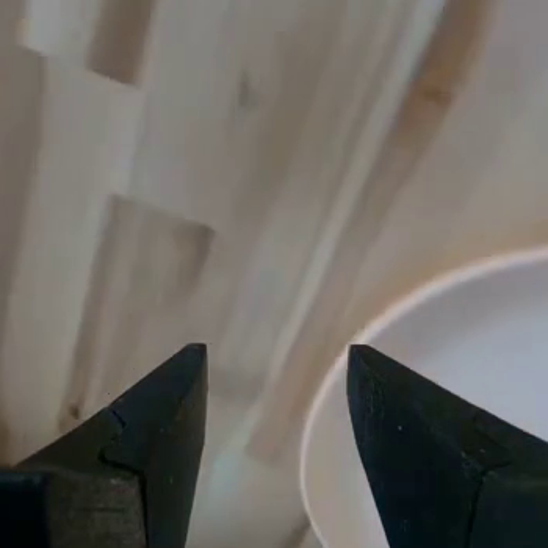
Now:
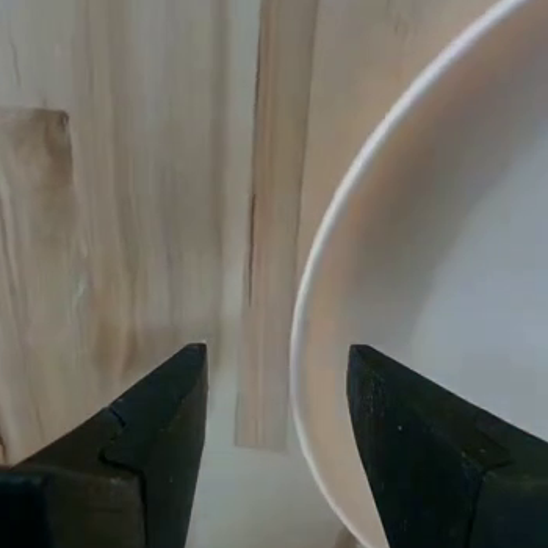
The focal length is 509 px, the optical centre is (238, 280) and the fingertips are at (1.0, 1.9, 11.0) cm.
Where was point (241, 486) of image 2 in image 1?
[251, 492]
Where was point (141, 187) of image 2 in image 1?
[246, 284]
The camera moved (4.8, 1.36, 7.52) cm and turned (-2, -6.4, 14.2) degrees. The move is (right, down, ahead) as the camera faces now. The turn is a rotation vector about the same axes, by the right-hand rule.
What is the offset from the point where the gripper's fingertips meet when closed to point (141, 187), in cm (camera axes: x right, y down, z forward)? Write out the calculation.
In image 1: (246, 284)
Lens distortion: small
Corrected for the turn = (246, 284) rotated by (2, 6.4, -14.2) degrees = (301, 257)
Parallax in x = 301 - 141 = 160 px
Pixels from centre = 301 - 238 = 63 px
Depth = (focal length * move right - pixels from centre * move ahead) / parallax = (509 * 4.8 - 63 * 7.52) / 160 = (2443.2 - 473.76) / 160 = 1969.44 / 160 = 12.3 cm
Right of the camera = (x - centre x) * depth / focal length = (141 - 238) * 12.3 / 509 = -2.3 cm
Down from the camera = (y - centre y) * depth / focal length = (187 - 280) * 12.3 / 509 = -2.2 cm
Offset = (right, down, depth) - fingertips = (-2.3, -2.2, 12.3) - (1.0, 1.9, 11.0) = (-3.3, -4.1, 1.3) cm
Between the fingers? no
